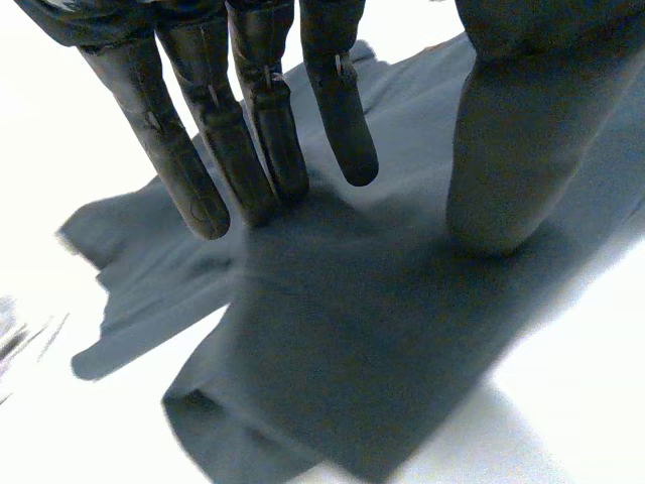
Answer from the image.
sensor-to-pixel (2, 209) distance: 23.2 in
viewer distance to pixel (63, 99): 23.7 in
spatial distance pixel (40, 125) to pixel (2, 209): 5.5 in
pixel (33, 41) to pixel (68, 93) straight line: 3.0 in
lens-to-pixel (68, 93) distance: 23.7 in
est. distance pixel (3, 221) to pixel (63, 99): 8.1 in
